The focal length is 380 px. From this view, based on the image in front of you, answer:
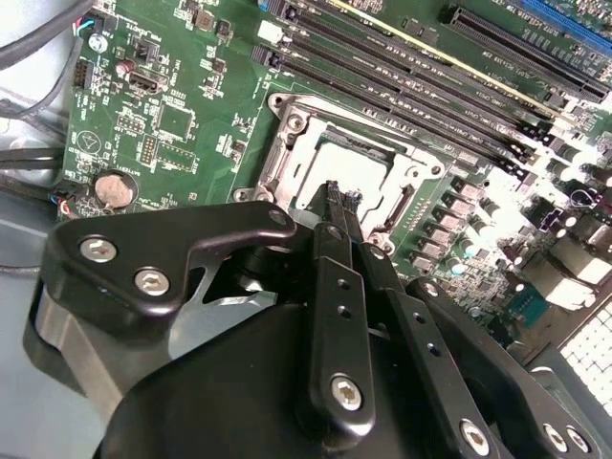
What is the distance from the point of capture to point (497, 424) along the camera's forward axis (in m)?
0.09

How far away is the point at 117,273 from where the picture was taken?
0.07m

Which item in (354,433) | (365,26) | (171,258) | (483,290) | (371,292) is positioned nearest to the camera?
(354,433)

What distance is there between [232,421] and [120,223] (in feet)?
0.16

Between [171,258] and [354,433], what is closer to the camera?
[354,433]

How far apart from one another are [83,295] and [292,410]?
0.04 m

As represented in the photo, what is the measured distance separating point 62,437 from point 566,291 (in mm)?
257

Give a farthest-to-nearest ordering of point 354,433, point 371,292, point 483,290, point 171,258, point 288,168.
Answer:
point 483,290, point 288,168, point 371,292, point 171,258, point 354,433

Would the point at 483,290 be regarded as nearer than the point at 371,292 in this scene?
No

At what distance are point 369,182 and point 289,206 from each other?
46mm

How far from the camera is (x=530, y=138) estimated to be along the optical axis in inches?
7.55

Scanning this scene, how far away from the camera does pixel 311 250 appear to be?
114mm

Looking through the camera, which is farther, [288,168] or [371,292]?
[288,168]

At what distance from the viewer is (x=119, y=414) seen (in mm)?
56

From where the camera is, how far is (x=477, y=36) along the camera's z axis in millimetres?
168

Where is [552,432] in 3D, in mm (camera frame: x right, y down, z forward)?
(53, 44, 81)

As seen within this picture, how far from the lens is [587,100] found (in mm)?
190

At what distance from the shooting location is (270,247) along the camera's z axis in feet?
0.38

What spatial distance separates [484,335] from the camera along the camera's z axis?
0.355 ft

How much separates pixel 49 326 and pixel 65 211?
14.5 centimetres

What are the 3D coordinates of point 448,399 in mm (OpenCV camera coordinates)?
(28, 33, 73)

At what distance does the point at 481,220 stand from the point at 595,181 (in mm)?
65

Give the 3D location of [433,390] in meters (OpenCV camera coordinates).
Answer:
(0.025, 0.032, 0.074)
